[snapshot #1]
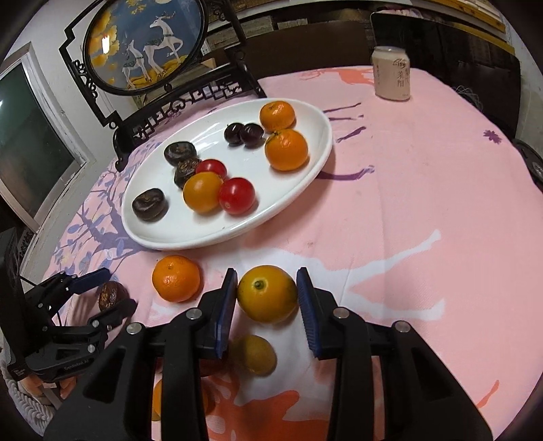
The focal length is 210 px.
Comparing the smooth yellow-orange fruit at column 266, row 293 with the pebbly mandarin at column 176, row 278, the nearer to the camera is the smooth yellow-orange fruit.
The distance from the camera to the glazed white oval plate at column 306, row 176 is 145mm.
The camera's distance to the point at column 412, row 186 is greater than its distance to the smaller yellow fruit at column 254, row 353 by 51mm.
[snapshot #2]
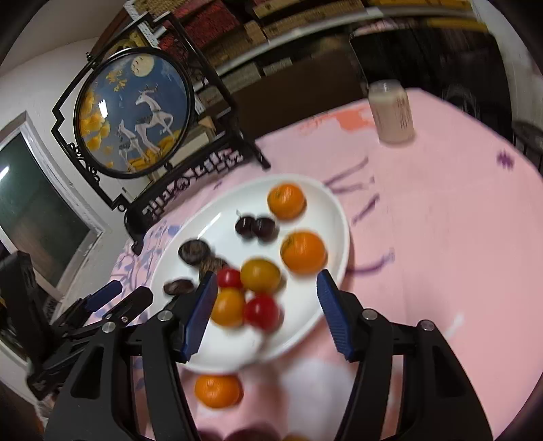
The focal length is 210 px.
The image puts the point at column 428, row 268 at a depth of 133mm.
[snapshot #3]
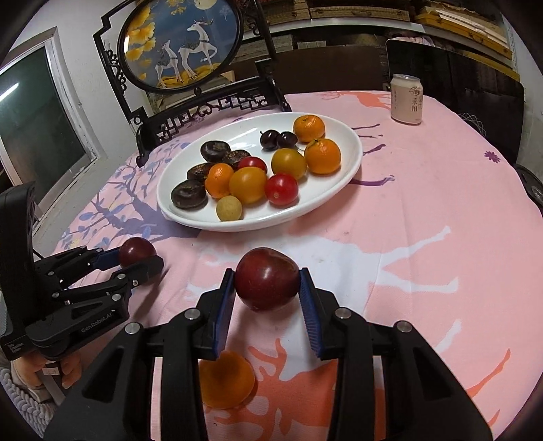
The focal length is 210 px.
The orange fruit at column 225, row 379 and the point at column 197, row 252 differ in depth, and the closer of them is the orange fruit at column 225, row 379.
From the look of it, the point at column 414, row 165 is 204mm from the camera.
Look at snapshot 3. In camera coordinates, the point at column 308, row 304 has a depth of 93mm.
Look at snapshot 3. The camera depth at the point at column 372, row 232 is 162mm.
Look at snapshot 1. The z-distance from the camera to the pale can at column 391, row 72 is 215mm.
